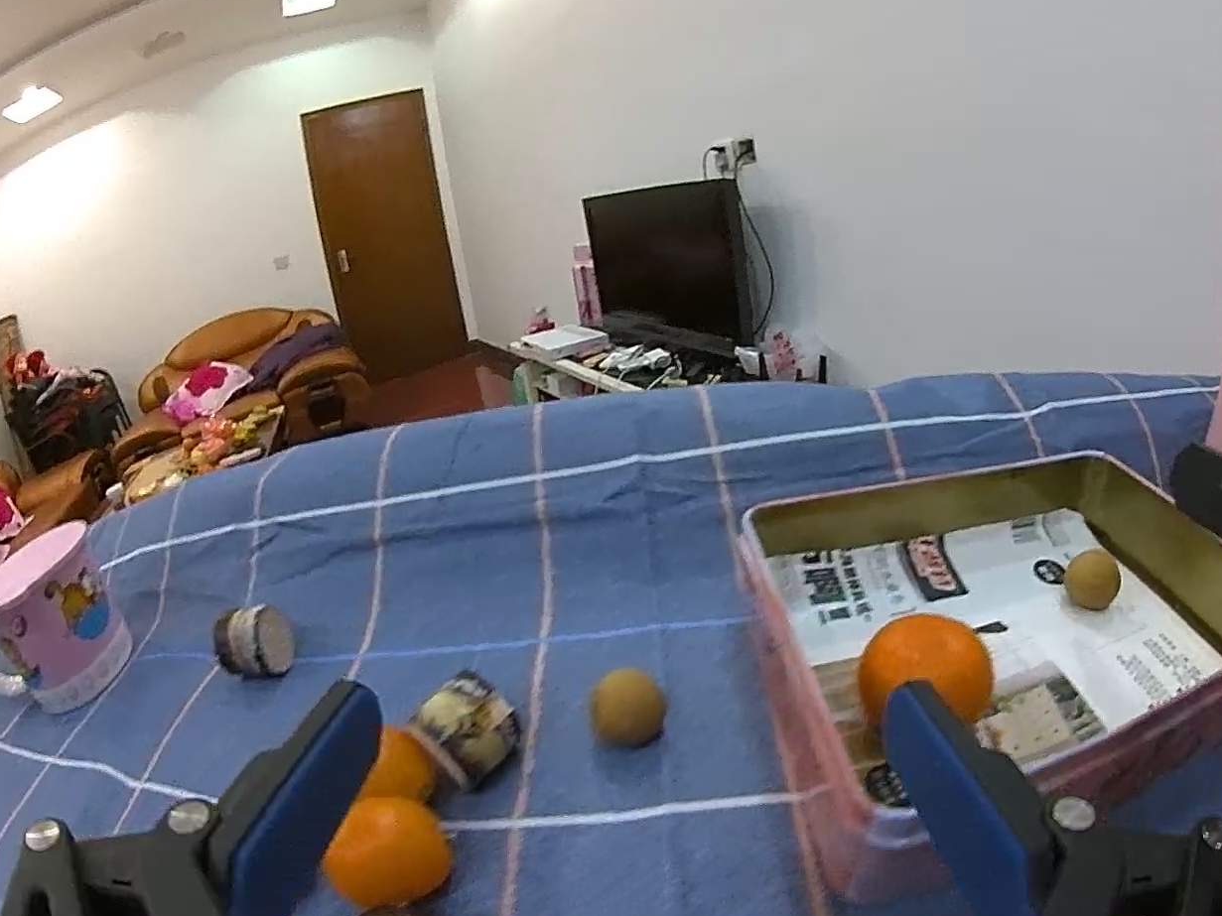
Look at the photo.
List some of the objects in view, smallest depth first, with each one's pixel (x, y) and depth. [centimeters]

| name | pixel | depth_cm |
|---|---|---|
| orange fruit | [384, 850] | 14.2 |
| orange fruit | [946, 653] | 16.7 |
| orange fruit | [402, 767] | 17.6 |
| small round brown fruit | [628, 709] | 19.6 |
| small round brown fruit | [1093, 578] | 20.6 |
| black television | [673, 255] | 161.7 |
| pink floral pillow | [209, 387] | 271.8 |
| brown leather sofa | [327, 392] | 289.1 |
| brown wooden door | [371, 167] | 343.5 |

